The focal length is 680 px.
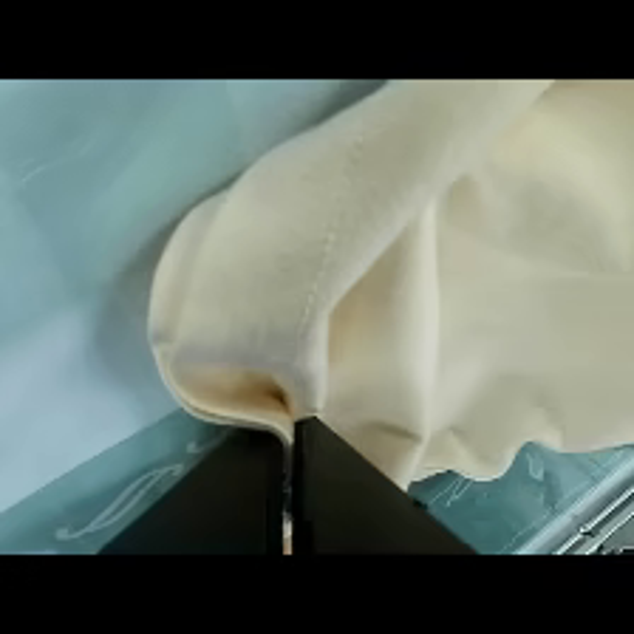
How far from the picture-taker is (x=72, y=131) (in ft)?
0.358

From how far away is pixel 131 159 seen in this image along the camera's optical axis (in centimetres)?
11.7

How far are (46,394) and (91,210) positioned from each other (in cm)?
4.0

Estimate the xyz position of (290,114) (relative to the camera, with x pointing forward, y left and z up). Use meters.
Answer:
(0.131, 0.001, 0.041)

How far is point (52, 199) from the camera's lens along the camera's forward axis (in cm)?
11.3

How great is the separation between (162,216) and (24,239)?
0.025m

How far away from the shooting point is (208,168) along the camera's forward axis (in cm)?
12.7

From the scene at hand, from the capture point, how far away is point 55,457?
14.6cm

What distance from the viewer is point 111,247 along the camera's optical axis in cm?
12.4

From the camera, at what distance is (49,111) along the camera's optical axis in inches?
4.16

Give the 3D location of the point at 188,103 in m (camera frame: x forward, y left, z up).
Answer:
(0.118, 0.019, 0.039)

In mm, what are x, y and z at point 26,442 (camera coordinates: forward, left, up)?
(139, 55, -24)

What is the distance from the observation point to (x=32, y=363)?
0.129 meters

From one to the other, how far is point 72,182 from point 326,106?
0.171ft

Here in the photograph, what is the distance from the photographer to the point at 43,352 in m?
0.129
